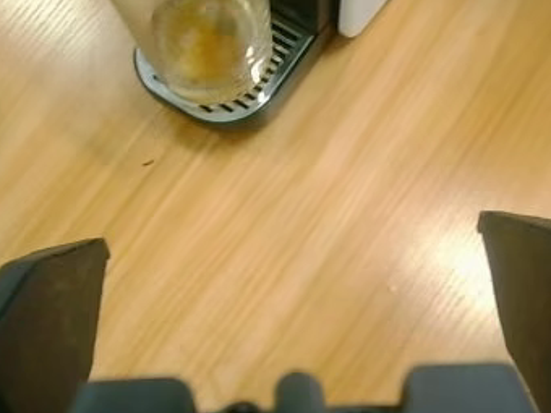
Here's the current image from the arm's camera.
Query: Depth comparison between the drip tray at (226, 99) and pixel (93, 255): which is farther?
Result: The drip tray at (226, 99)
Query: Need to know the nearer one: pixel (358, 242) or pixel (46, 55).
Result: Pixel (358, 242)
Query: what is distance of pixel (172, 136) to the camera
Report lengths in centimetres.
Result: Approximately 28.9 cm
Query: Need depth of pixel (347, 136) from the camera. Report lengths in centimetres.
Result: Approximately 28.1 cm
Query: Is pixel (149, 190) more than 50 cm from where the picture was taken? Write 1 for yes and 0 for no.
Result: 0
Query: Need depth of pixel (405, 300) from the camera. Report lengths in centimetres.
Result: Approximately 24.7 cm
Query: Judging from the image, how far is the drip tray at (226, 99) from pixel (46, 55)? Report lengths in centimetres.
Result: Approximately 13.1 cm
